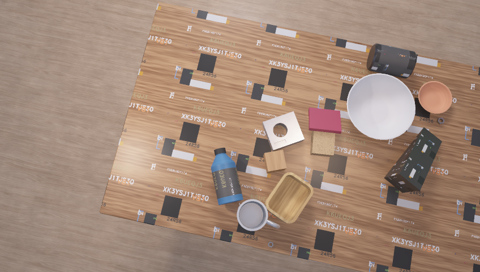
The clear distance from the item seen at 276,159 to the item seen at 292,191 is 11 mm.
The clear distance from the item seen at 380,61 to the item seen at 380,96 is 11 mm.
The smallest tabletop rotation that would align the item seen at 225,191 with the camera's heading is 14°.
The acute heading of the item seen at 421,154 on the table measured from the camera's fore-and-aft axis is 39°.
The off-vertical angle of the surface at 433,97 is 90°.
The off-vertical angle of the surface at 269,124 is 90°.
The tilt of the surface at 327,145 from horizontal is 0°.
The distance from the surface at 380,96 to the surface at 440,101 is 163 mm.
